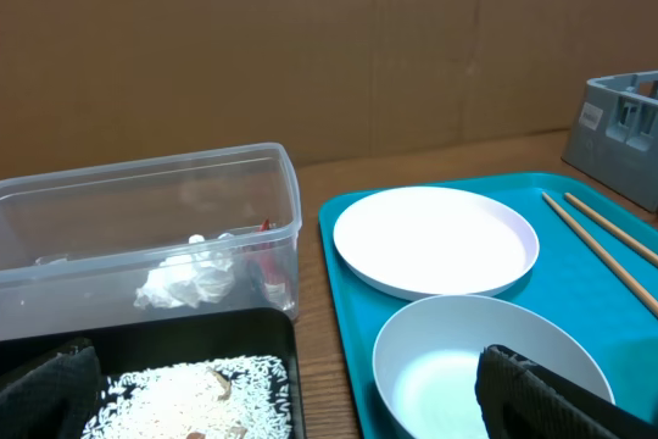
Q: Measure how far the black tray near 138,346 is from the gripper's fingertips.
[1] 14.1 centimetres
[2] 37.3 centimetres
[3] 22.9 centimetres
A: 3
Q: From the wrist camera view, how far is the small white bowl near 439,333 from the fingertips?
[1] 20.9 centimetres
[2] 7.5 centimetres
[3] 34.8 centimetres
[4] 12.5 centimetres
A: 1
